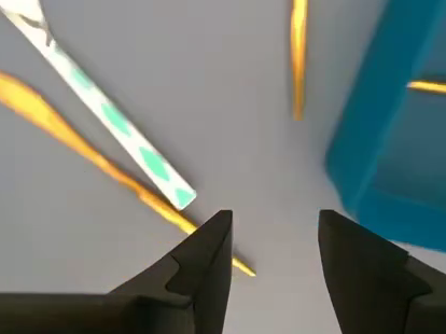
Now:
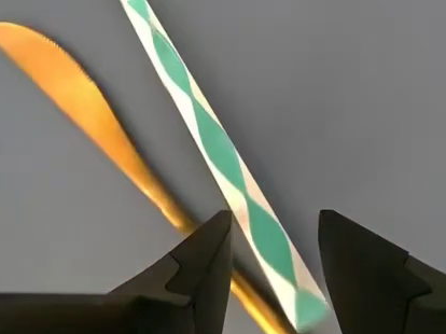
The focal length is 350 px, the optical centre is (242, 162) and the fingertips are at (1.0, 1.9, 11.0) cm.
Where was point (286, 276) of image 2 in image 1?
[164, 178]
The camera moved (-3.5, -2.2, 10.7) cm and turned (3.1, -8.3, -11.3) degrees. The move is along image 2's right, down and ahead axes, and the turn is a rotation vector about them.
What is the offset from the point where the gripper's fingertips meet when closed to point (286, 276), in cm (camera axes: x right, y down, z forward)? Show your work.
Match in image 1: (164, 178)
Lens distortion: small
Without the rotation = (164, 178) rotated by (-3.1, 8.3, 11.3) degrees = (212, 186)
Shift in y = 186 - 276 = -90 px
Pixels from centre = 186 - 162 = 24 px
Depth = (focal length * move down - pixels from centre * move ahead) / shift = (350 * (-2.2) - 24 * 10.7) / (-90) = (-770 - 256.8) / (-90) = -1026.8 / (-90) = 11.4 cm
Right of the camera = (x - centre x) * depth / focal length = (286 - 242) * 11.4 / 350 = 1.4 cm
Down from the camera = (y - centre y) * depth / focal length = (276 - 162) * 11.4 / 350 = 3.7 cm
Offset = (right, down, depth) - fingertips = (1.4, 3.7, 11.4) - (1.0, 1.9, 11.0) = (0.4, 1.8, 0.4) cm
Between the fingers? no
